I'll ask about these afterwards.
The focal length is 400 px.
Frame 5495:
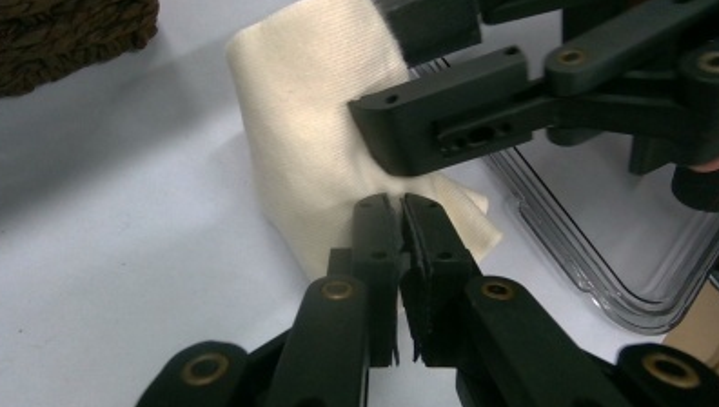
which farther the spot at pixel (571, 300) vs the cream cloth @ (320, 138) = spot at pixel (571, 300)
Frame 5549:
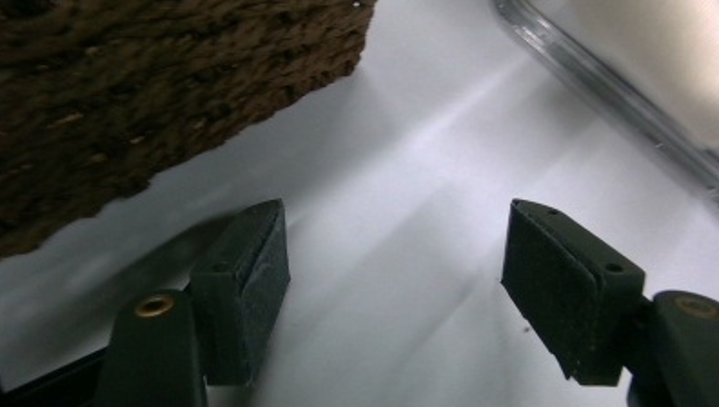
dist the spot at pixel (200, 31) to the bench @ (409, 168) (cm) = 7.1
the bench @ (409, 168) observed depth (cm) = 12.8
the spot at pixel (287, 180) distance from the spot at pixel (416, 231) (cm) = 4.2
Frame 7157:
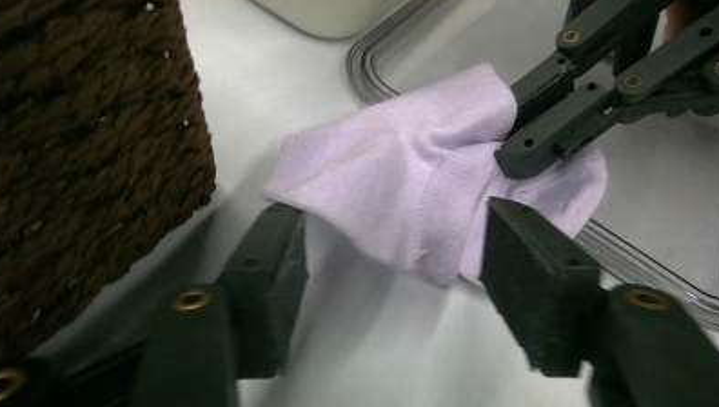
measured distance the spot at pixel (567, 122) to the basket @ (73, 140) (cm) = 13.0
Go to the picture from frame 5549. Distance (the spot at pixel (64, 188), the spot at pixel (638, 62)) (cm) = 21.3
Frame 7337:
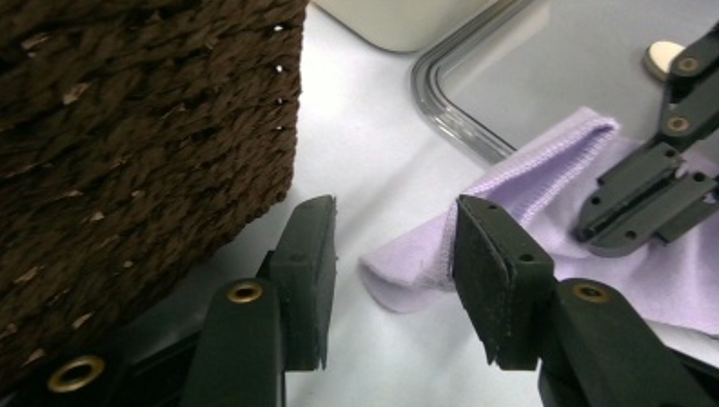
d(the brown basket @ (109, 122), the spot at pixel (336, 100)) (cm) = 12.1
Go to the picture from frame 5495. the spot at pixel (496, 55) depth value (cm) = 8.5
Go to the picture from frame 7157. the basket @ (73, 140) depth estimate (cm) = 7.9
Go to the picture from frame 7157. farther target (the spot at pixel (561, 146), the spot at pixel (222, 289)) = spot at pixel (561, 146)
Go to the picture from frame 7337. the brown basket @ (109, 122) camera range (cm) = 6.7
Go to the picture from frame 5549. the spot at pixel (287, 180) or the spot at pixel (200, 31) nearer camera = spot at pixel (200, 31)
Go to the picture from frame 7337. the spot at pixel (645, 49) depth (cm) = 24.3
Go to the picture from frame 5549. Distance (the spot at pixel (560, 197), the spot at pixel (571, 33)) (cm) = 8.4
